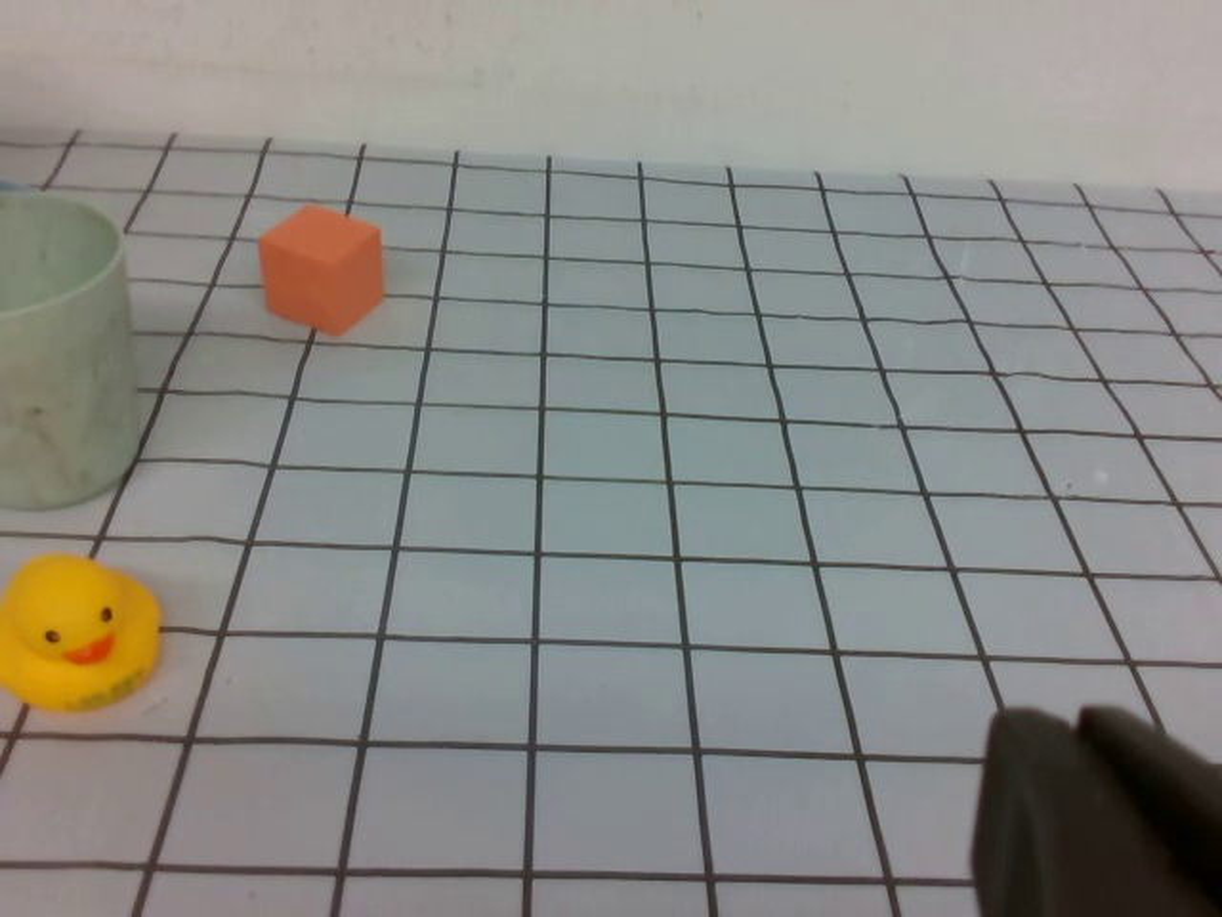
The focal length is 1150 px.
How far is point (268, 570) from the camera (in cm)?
37.7
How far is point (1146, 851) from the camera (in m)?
0.085
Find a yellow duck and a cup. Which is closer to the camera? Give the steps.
Yellow duck: at (79, 621), depth ≈ 31.1 cm
Cup: at (69, 421), depth ≈ 36.8 cm
Comparison: 31.1 < 36.8
Answer: yellow duck
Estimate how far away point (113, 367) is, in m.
0.377
